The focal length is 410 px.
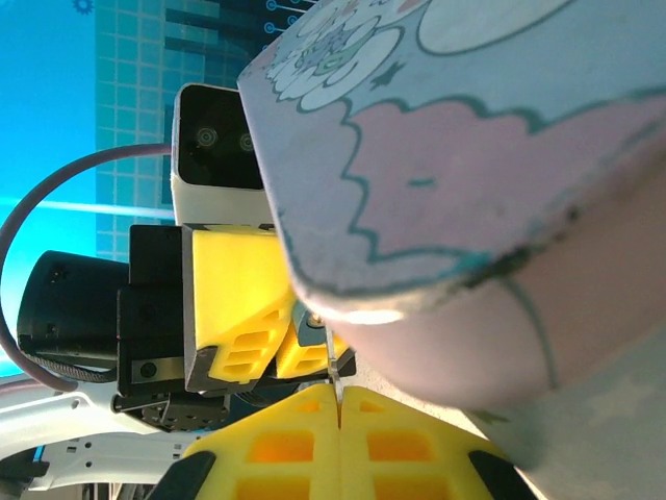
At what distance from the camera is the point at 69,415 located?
30.4cm

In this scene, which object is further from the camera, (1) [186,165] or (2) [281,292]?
(1) [186,165]

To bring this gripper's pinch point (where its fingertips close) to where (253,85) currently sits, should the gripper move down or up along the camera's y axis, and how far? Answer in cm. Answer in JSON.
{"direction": "up", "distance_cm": 8.8}

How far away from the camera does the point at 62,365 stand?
0.216 m

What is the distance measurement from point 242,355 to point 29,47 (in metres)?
0.784

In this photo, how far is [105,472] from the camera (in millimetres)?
415

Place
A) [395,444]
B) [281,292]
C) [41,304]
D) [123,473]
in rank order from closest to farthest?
[395,444] < [281,292] < [41,304] < [123,473]

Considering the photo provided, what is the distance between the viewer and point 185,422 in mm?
268

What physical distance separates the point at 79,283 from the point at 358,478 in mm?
207

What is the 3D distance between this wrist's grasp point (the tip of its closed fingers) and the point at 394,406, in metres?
0.018

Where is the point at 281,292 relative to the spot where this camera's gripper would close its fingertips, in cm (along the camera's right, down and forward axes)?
(-1.5, -2.5, 0.9)

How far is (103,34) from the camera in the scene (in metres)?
0.662

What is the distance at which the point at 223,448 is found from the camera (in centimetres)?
6.5

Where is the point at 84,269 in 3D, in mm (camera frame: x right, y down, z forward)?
(-135, 8, 219)

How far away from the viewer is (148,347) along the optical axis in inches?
6.37

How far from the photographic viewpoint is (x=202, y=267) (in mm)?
112

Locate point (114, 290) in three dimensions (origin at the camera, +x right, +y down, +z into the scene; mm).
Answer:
(-118, 19, 218)

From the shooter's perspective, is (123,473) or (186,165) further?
(123,473)

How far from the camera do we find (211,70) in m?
0.705

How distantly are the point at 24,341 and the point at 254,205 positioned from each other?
134 millimetres

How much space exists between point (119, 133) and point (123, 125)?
1.6 centimetres

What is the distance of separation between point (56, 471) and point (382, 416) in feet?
1.510

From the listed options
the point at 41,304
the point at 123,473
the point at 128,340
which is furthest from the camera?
the point at 123,473

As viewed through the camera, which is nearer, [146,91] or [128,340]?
[128,340]

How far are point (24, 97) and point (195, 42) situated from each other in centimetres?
29.0

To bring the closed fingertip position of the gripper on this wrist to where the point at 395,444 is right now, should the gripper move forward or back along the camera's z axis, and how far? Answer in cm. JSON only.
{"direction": "back", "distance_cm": 2.2}

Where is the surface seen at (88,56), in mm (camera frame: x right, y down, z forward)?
(-405, -326, 665)
